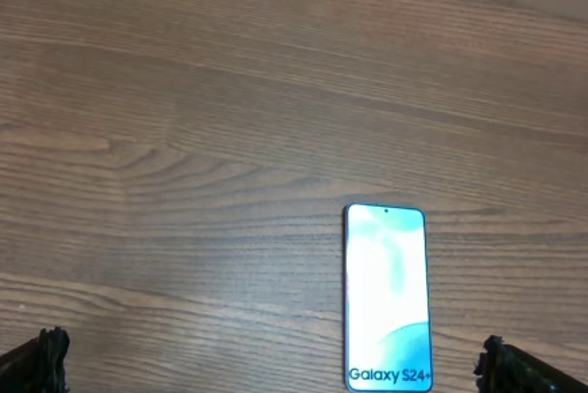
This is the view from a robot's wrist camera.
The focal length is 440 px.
Question: Figure out the length of the phone. [cm] Leave out the unit.
Answer: 15.6

Question: The phone — how wide is it in reality (cm)? Leave out the unit.
Answer: 7.3

